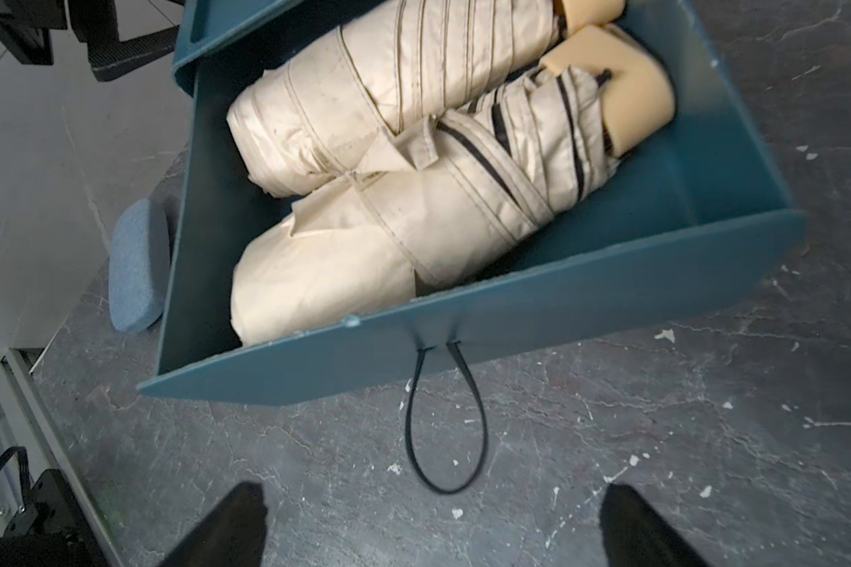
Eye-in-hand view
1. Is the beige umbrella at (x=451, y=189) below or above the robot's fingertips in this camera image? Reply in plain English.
The beige umbrella at (x=451, y=189) appears above the robot's fingertips in the camera image.
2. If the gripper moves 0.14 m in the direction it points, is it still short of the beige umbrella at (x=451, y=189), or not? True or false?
false
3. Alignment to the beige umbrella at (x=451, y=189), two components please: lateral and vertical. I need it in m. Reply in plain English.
To line the gripper up with the beige umbrella at (x=451, y=189), it should move 0.003 m right and 0.039 m up.
